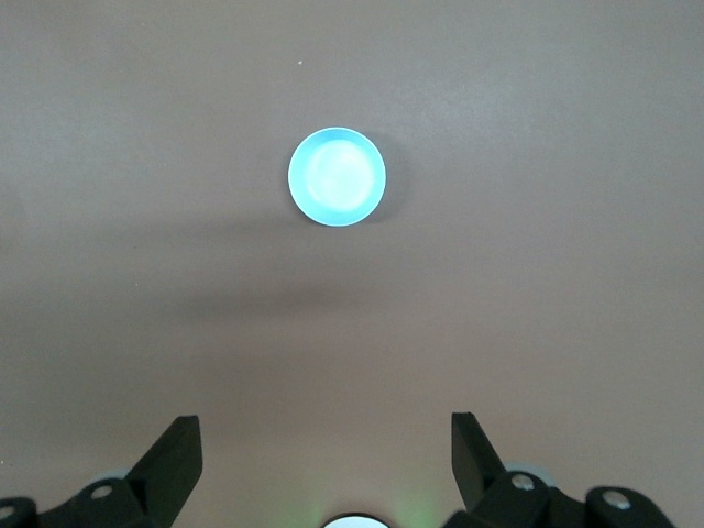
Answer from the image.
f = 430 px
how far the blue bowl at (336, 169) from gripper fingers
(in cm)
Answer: About 43.8 cm
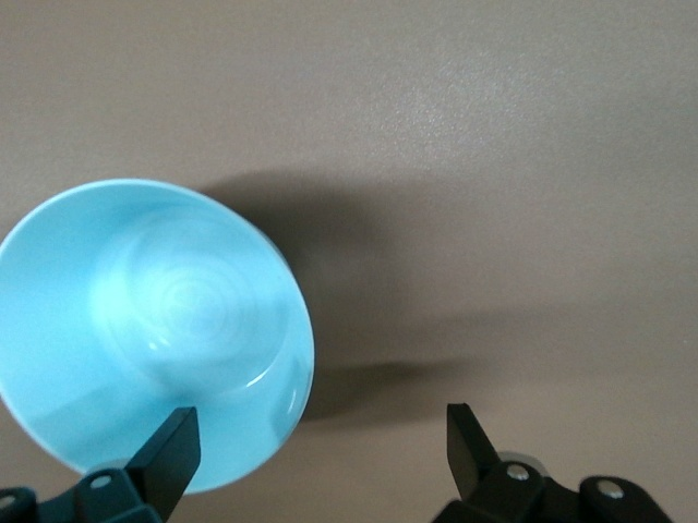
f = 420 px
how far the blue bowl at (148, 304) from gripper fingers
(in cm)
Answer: About 9.7 cm
